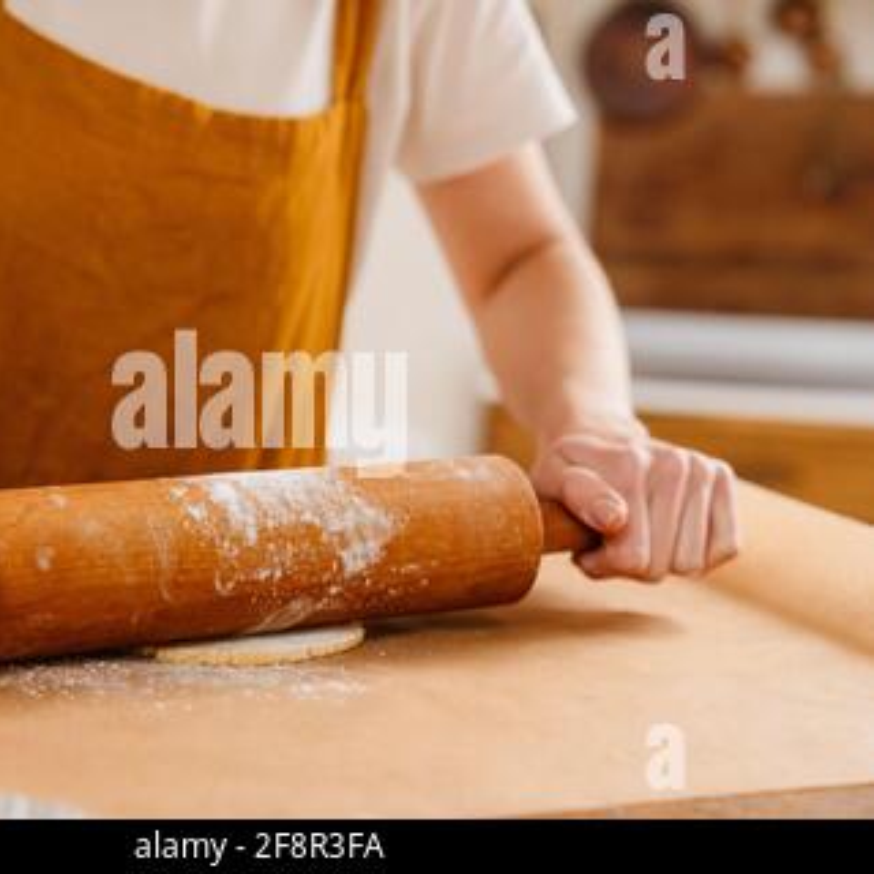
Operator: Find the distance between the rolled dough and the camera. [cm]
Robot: approximately 115.4cm
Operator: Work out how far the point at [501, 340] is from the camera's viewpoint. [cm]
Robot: approximately 151.6cm
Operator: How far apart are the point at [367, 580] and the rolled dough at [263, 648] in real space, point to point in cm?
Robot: approximately 5.5cm
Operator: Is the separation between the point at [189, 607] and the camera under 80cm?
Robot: no
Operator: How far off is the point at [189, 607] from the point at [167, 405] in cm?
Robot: approximately 29.5cm
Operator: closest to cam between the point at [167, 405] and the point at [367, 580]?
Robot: the point at [367, 580]
